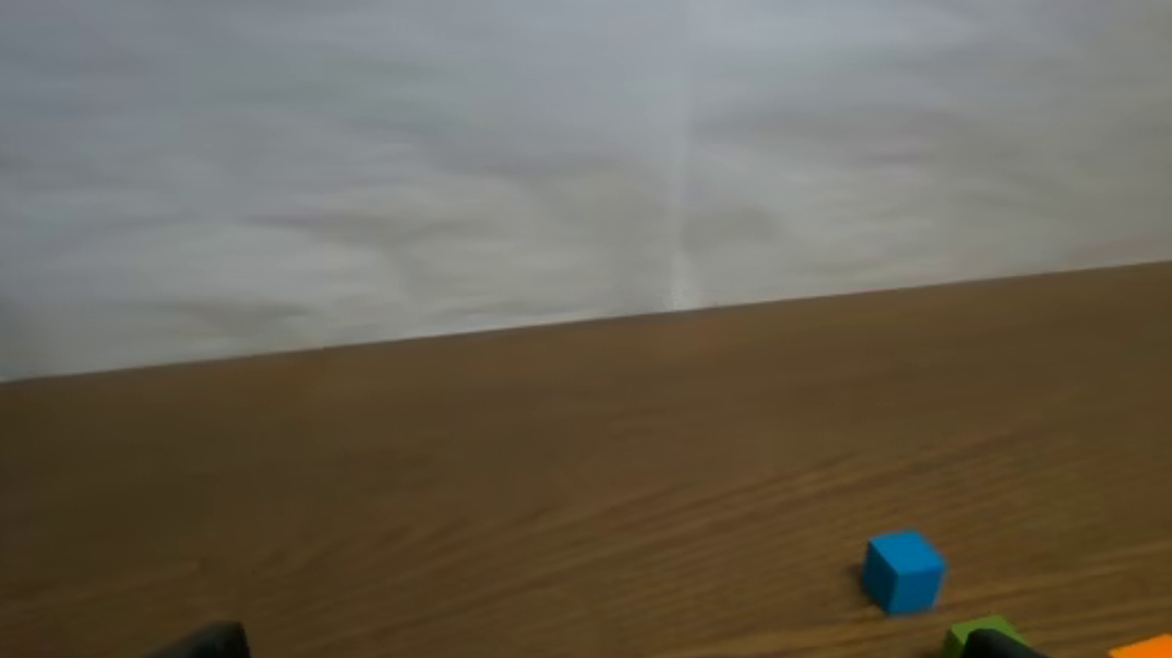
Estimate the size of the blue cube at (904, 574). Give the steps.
Actual size ≈ 3.9 cm
Edge pixels: (904, 531), (904, 611)
Size in the image = 611 − 531 = 80 px
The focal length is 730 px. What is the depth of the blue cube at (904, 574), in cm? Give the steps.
Depth = focal length × actual size / size in the image = 730 × 3.9 / 80 = 35.6 cm
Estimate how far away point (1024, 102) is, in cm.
67.5
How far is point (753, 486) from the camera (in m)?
0.443
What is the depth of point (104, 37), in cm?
48.1
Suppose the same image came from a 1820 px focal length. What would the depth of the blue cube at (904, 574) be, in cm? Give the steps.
Depth = focal length × actual size / size in the image = 1820 × 3.9 / 80 = 88.7 cm
